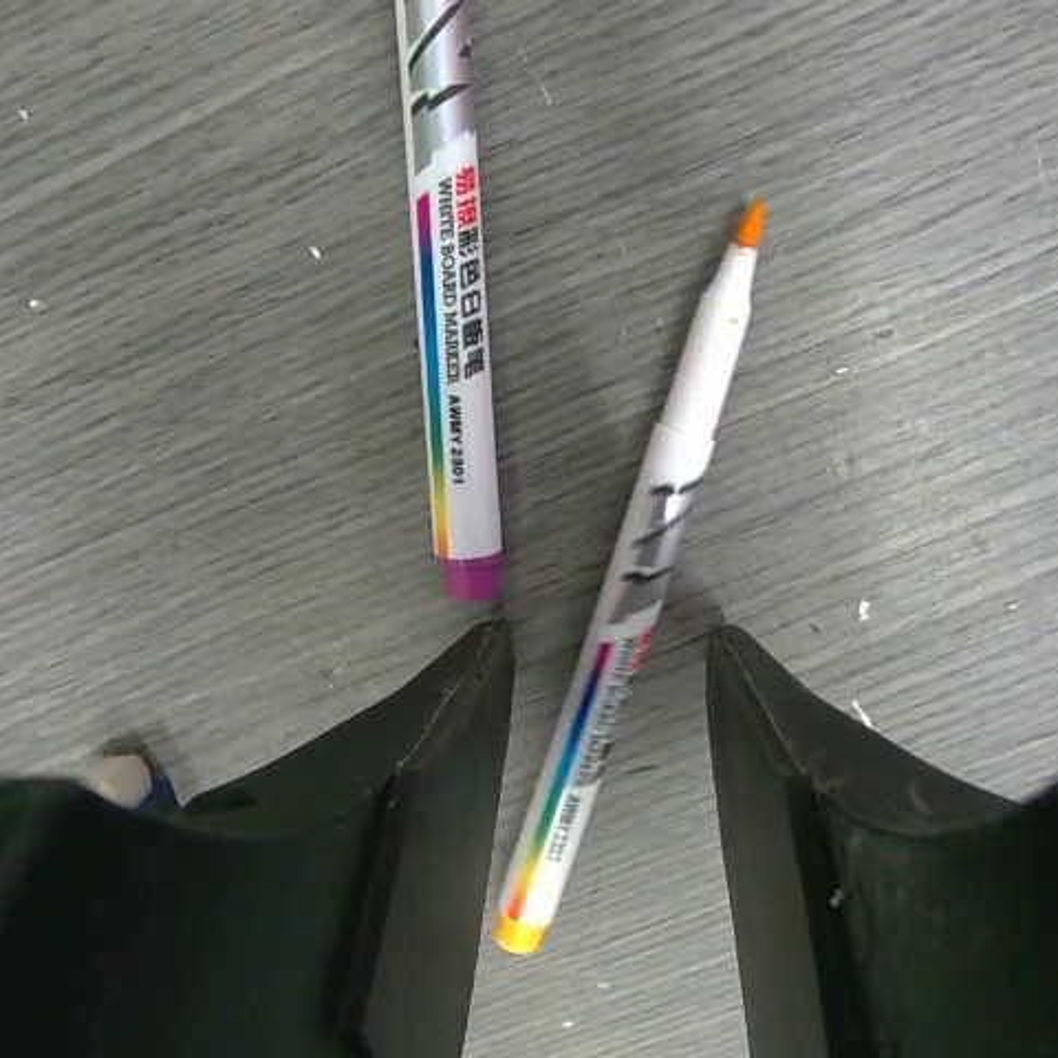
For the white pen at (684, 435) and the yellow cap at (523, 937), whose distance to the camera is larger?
The yellow cap.
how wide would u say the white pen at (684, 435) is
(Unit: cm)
1.0 centimeters.
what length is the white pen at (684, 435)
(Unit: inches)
5.4 inches.
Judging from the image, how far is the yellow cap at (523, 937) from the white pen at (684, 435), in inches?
3.8 inches.
